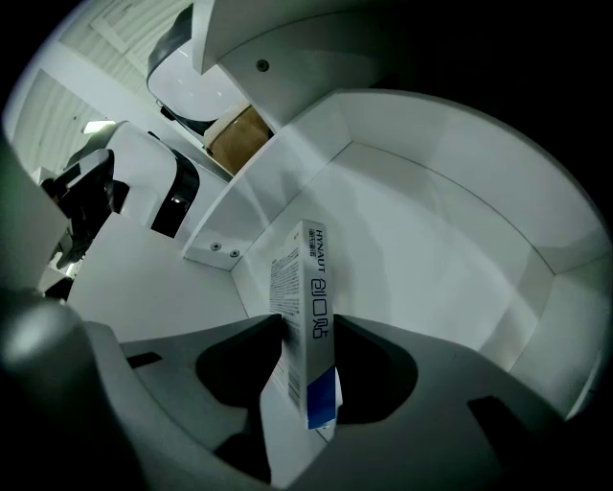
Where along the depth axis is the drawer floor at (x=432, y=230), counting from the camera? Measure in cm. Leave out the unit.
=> 10.8
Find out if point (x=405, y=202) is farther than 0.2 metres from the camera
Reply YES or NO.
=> NO
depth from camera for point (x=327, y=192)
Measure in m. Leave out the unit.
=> 0.178
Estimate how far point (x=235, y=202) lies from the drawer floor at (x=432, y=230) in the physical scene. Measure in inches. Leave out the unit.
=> 8.2
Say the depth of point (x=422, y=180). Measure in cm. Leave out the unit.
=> 12.5
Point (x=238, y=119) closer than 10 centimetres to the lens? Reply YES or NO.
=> NO
